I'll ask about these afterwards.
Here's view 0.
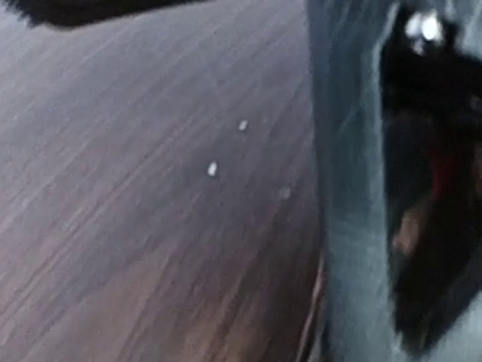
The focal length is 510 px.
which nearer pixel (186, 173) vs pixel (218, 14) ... pixel (186, 173)
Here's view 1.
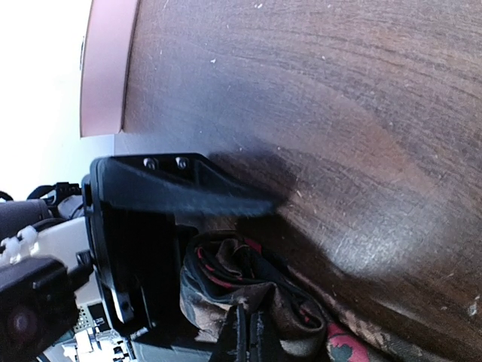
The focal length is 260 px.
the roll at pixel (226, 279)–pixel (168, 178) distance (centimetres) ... 4.6
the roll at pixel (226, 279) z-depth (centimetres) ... 9.4
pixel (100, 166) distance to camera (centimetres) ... 10.6
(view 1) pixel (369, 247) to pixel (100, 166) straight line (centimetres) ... 11.4
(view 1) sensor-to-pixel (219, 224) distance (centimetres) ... 14.7
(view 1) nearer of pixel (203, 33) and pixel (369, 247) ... pixel (369, 247)
